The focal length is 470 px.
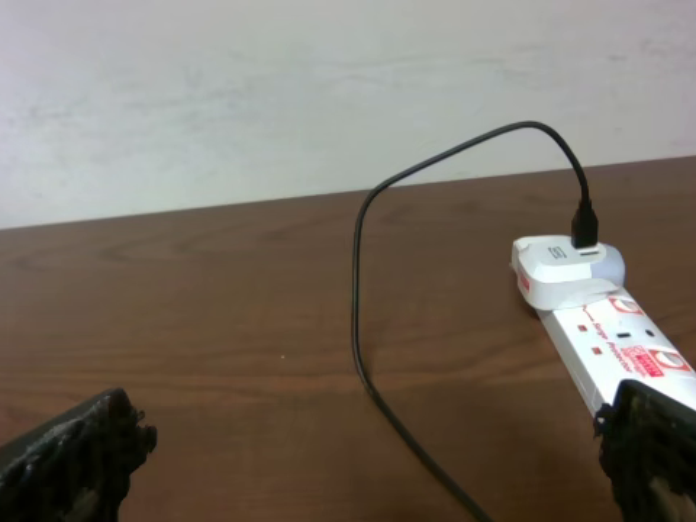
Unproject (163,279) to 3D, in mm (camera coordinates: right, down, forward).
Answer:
(-191, 19, 492)

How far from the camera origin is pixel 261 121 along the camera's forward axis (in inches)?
22.71

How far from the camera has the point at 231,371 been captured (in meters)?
0.355

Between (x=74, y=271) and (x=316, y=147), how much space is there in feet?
1.041

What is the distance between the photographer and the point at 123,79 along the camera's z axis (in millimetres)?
552

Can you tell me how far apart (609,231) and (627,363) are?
0.210m

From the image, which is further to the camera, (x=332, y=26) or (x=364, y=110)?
(x=364, y=110)

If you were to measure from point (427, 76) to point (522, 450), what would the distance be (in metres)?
0.432

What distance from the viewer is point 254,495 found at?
265 millimetres

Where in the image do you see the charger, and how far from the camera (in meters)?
[355, 290], 0.411 meters

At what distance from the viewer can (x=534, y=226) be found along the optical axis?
0.463 m

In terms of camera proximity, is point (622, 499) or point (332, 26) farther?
point (332, 26)

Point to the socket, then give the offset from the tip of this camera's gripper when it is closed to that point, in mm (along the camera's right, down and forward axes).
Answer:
[630, 341], offset (177, 17, 197)

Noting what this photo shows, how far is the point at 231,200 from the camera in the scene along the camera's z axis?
632 mm

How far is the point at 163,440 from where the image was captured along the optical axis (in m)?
0.310

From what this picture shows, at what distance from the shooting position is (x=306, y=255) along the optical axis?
1.595 ft

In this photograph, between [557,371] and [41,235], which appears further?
[41,235]

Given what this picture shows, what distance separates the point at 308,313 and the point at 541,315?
0.187m

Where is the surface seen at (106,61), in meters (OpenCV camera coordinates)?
(-0.276, -0.228, 0.541)
